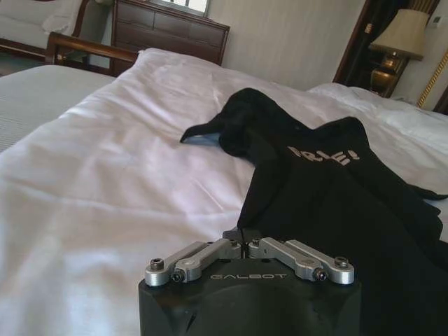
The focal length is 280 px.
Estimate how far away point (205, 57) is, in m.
2.910
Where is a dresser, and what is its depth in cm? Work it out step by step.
Position in the image: (145, 24)
Endpoints: (113, 21), (226, 39)
Size in the image = √((226 − 113)² + (39 − 21)²) = 114 px
Physical size ≈ 112.1 cm
Depth = focal length × physical size / size in the image = 280 × 112.1 / 114 = 275.3 cm
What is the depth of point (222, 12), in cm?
315.8
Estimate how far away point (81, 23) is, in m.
2.447
